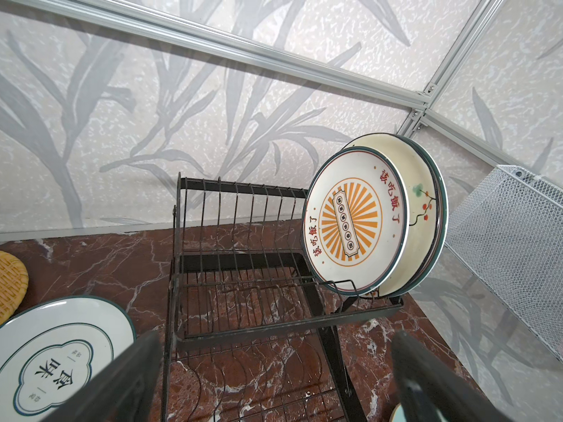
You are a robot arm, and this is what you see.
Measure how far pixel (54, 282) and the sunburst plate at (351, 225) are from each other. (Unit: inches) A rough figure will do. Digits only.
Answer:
20
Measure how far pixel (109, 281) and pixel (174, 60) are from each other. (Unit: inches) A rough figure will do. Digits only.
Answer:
15
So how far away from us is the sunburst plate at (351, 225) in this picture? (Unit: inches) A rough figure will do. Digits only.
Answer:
13
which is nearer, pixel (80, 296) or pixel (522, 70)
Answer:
pixel (80, 296)
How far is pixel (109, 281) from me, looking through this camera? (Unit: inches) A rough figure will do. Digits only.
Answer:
17
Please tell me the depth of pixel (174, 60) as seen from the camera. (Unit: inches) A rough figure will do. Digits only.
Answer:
15
